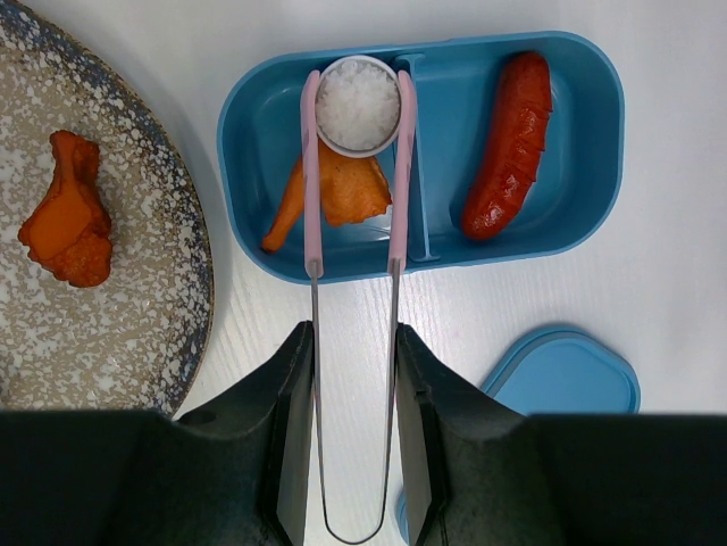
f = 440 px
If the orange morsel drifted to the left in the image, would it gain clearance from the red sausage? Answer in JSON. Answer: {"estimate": "yes"}
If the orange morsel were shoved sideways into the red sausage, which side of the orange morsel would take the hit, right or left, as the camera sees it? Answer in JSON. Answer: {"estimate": "right"}
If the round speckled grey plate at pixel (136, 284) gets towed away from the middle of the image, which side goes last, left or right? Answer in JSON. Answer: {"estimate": "right"}
